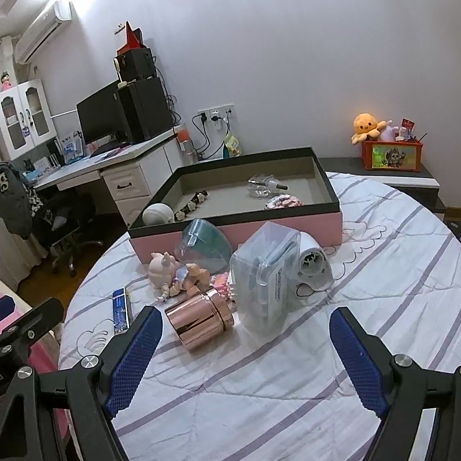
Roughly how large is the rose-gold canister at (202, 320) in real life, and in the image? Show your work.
Real size ≈ 4.2 cm
Edges: (189, 297), (213, 338)
Size in pixels = √((213 - 189)² + (338 - 297)²) = 48 px
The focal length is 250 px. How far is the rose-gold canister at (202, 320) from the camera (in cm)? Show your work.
Depth = focal length · real size / size in pixels = 250 · 4.2 / 48 = 21.9 cm
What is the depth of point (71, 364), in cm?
21.8
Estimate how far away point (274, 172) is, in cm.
48.0
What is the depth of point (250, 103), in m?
1.32
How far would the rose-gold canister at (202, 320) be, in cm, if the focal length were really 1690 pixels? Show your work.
Depth = focal length · real size / size in pixels = 1690 · 4.2 / 48 = 147.9 cm
